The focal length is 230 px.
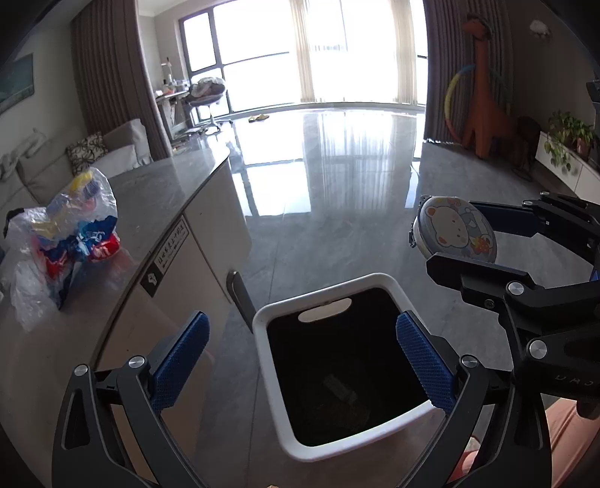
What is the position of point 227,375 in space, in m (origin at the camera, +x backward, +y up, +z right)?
(-0.497, -0.311, -0.185)

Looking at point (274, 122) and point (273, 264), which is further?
point (274, 122)

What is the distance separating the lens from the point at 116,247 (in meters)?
0.223

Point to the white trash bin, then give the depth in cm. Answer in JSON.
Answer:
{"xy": [277, 375], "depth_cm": 23.5}

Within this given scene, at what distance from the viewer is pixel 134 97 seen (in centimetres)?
131.2

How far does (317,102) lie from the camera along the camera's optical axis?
9.705 feet

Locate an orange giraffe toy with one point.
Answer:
[483,108]

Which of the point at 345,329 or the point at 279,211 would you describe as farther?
the point at 279,211

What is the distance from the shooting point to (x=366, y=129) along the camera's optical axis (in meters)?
1.903

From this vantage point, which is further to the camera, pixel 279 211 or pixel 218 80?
pixel 218 80

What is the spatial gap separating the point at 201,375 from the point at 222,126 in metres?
3.457

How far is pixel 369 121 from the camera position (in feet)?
7.236

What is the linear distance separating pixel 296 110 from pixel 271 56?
102.5cm

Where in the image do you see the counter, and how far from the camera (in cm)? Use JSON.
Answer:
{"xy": [161, 195], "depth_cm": 32.7}

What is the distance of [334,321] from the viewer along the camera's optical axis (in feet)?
1.129

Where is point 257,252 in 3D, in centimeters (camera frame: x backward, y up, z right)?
(-82.8, -0.2, -15.7)

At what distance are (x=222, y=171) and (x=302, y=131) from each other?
6.325ft

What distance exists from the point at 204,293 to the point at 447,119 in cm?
199.1

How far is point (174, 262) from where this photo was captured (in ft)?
0.891

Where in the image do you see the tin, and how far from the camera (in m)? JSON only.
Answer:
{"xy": [456, 232], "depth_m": 0.103}

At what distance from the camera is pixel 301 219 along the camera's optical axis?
93.9cm
